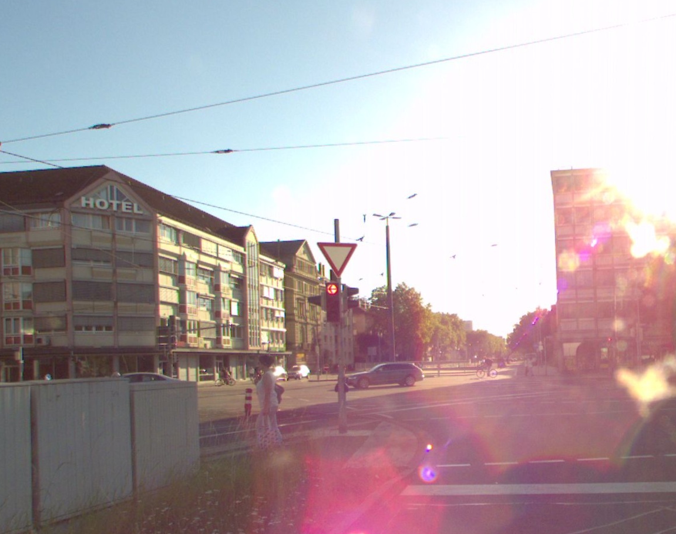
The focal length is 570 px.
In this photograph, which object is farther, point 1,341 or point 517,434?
point 1,341

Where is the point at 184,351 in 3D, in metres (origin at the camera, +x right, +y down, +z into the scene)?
(-14.24, 8.64, 63.29)

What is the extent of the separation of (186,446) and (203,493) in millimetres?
435

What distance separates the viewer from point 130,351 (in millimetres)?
59196

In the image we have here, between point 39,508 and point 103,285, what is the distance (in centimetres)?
5761

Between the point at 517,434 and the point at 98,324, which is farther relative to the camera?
the point at 98,324

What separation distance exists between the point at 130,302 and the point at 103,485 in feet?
188

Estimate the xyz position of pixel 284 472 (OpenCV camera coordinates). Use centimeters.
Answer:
(-47, 195, 565)

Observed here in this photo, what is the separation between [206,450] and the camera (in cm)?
658

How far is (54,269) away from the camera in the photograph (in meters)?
60.0

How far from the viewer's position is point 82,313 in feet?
193

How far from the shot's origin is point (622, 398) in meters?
17.1

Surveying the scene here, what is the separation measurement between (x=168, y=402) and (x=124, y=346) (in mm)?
56333

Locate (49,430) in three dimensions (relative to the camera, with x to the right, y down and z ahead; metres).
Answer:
(-2.11, 1.29, 5.12)

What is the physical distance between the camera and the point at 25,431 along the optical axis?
493 cm

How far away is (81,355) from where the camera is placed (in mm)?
57906

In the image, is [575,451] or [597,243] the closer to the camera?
[575,451]

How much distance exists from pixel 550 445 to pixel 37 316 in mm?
58062

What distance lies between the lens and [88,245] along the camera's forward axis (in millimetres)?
60091

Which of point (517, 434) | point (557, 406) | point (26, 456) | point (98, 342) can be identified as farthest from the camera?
point (98, 342)

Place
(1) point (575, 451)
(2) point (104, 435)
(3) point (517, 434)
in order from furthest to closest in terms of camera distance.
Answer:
(3) point (517, 434) → (1) point (575, 451) → (2) point (104, 435)

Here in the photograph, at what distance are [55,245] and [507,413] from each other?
5349 cm

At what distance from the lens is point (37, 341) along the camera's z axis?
58.9 metres
